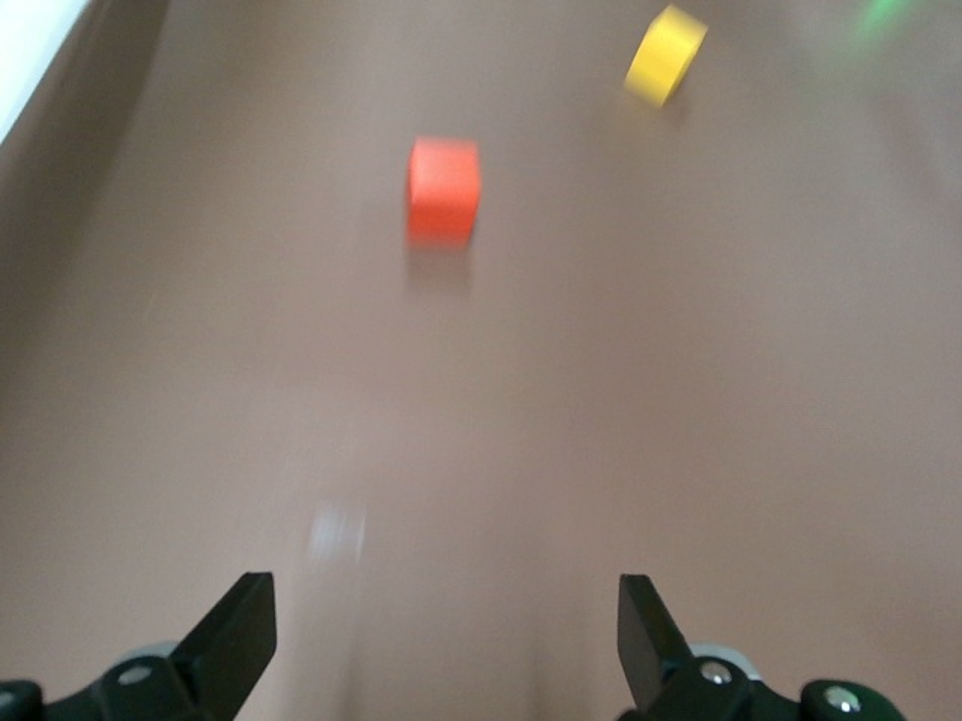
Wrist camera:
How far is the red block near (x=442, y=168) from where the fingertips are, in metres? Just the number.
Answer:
0.335
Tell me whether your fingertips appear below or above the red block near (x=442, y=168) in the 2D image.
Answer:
below
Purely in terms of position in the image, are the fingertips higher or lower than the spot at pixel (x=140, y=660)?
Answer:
higher
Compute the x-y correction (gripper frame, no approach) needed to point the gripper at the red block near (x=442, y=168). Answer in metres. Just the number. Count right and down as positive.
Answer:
[-0.022, -0.184]
